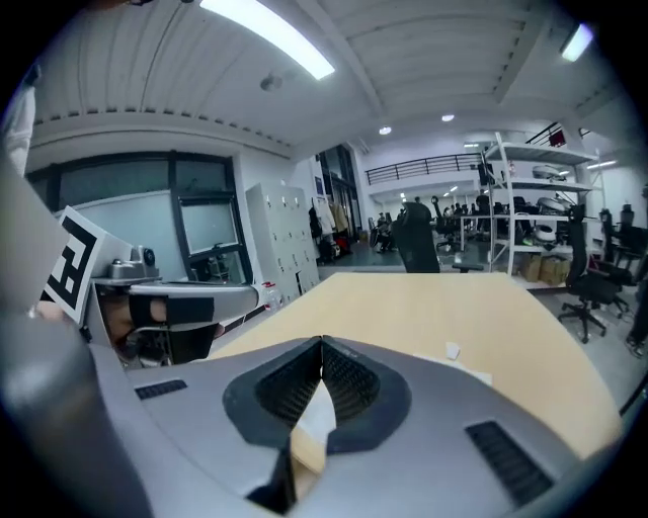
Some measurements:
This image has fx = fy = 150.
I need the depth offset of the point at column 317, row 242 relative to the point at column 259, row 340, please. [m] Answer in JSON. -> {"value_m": 2.86}
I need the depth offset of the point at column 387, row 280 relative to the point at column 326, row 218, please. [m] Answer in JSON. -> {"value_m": -2.35}
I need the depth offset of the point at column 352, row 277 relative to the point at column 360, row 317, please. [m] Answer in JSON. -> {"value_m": 0.38}
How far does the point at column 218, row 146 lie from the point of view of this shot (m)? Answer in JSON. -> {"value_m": 1.56}
